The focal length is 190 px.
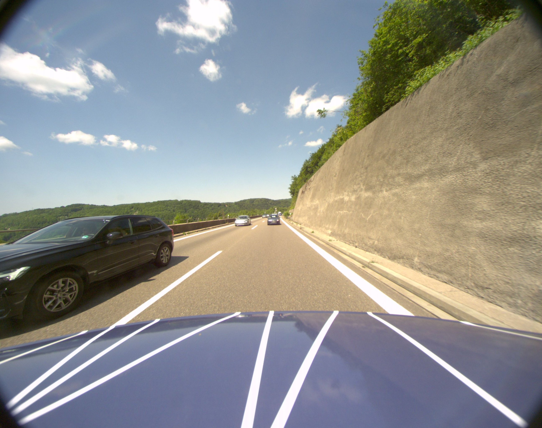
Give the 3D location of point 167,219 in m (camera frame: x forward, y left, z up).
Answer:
(40.89, 22.39, -0.72)

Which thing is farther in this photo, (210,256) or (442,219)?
(210,256)

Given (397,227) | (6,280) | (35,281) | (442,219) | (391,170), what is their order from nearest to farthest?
(6,280) → (35,281) → (442,219) → (397,227) → (391,170)

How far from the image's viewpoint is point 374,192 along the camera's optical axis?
6.78 metres

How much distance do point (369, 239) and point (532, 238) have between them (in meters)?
3.96

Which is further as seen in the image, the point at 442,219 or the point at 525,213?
the point at 442,219

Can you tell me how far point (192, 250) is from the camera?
30.1 feet

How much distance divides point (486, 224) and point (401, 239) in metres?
1.94

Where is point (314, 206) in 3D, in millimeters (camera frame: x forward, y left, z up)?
(16829, -3751, 848)

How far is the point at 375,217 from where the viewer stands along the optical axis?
6.36 m

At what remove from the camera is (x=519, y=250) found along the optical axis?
2.54 meters

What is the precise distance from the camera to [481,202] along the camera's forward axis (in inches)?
126

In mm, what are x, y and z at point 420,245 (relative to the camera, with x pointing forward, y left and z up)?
(4242, -3301, -656)

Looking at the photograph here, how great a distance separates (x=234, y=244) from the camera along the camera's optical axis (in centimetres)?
1057

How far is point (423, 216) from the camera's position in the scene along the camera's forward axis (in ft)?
14.3

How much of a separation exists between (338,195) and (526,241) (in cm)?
847

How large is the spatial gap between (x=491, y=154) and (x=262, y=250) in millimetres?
7266

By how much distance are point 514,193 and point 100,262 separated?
716 cm

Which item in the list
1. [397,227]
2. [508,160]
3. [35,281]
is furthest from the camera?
[397,227]

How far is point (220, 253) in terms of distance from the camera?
8209 mm

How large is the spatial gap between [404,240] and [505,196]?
2.09 m

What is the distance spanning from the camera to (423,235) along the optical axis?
4258 millimetres

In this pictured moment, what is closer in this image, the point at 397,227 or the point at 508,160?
the point at 508,160
